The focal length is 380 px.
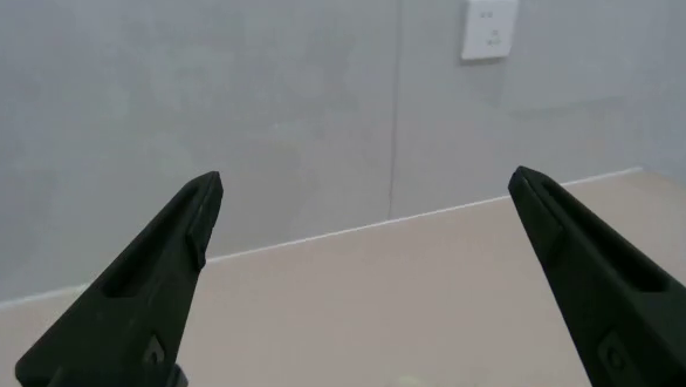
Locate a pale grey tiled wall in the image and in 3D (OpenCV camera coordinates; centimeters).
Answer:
(203,85), at (-17.6, -13.5, 48.6)

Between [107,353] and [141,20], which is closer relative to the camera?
[107,353]

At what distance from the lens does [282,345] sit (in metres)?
0.47

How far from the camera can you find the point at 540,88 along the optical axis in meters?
0.67

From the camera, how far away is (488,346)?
0.47 metres

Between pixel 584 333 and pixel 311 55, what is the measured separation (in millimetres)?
496

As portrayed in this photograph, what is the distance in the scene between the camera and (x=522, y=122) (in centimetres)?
71.0

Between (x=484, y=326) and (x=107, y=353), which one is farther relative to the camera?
(x=484, y=326)

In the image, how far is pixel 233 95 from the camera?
0.51 metres

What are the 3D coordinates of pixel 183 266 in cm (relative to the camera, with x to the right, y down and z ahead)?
(-4.0, 1.8, 9.4)

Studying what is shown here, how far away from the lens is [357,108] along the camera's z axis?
0.58m

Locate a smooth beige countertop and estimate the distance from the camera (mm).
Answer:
[366, 306], 527 mm

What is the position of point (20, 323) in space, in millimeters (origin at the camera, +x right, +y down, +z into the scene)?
(-416, 167, 488)

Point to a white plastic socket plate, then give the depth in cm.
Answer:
(491, 27), 58.0 cm

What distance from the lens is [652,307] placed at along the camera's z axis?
0.07 m

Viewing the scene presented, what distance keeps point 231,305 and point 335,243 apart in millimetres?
192

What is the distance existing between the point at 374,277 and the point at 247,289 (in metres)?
0.19

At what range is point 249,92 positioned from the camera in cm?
51.1

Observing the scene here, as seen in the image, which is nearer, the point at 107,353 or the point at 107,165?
the point at 107,353

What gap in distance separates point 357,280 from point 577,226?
0.49 metres
